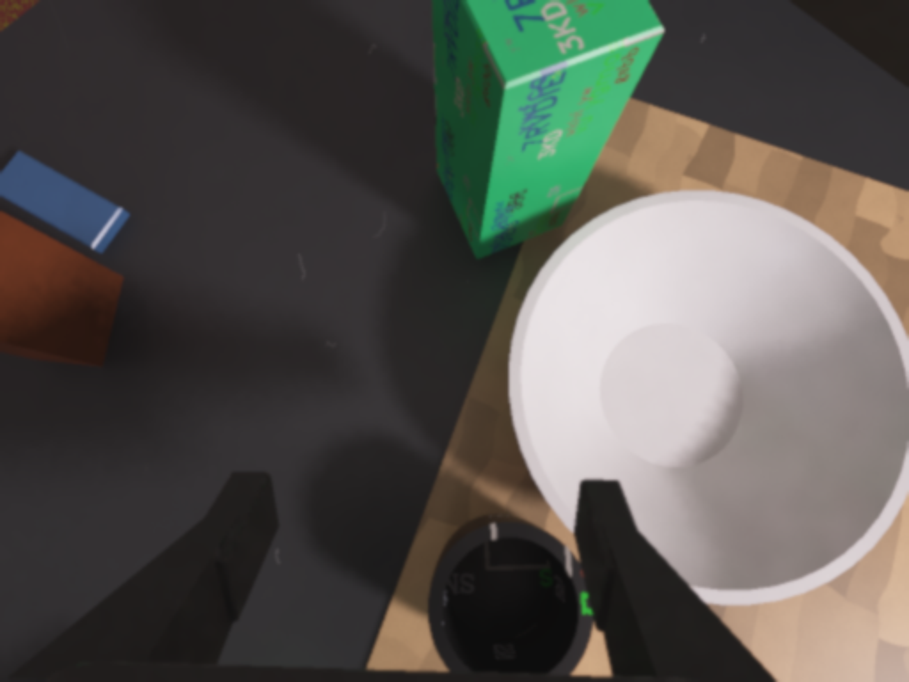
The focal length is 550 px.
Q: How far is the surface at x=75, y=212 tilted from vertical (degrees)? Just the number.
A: 90
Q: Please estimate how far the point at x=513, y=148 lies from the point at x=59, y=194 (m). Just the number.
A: 0.20
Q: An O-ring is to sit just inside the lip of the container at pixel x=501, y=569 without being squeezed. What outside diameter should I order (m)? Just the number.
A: 0.04
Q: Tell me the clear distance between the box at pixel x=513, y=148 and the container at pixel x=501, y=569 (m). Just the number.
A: 0.10
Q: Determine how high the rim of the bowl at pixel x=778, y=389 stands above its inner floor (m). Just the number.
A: 0.04
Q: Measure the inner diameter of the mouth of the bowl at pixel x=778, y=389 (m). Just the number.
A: 0.13
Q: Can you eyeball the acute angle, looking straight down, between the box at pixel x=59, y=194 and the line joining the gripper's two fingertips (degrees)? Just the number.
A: 28
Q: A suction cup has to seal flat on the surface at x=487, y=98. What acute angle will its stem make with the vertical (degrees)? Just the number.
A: 90
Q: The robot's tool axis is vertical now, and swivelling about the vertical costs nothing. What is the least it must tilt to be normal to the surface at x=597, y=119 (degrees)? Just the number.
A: 90
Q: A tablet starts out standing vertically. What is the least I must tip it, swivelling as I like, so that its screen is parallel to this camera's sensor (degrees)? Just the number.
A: 79
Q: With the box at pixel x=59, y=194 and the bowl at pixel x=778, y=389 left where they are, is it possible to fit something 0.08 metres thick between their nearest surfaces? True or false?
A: true
